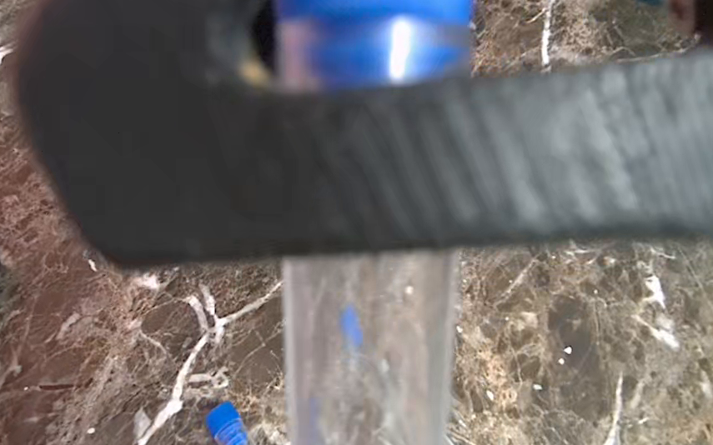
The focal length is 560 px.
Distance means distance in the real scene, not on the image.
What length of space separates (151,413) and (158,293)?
6.4cm

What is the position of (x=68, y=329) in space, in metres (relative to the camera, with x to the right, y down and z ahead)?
(-0.157, 0.055, 0.302)

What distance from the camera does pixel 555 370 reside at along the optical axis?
0.311 meters

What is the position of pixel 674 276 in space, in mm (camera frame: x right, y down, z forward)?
(196, 31, 347)

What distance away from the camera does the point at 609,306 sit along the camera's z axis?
1.094ft

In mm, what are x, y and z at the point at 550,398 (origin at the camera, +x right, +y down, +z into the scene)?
(105, 90, 302)

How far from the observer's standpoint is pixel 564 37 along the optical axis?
1.482 ft

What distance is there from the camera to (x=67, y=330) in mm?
302

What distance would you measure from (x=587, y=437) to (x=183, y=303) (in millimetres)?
230

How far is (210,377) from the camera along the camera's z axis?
29.4cm

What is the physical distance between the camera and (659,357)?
31.9 centimetres

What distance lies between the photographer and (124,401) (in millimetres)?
285

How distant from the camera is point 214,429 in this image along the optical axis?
10.66 inches

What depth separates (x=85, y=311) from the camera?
309 mm
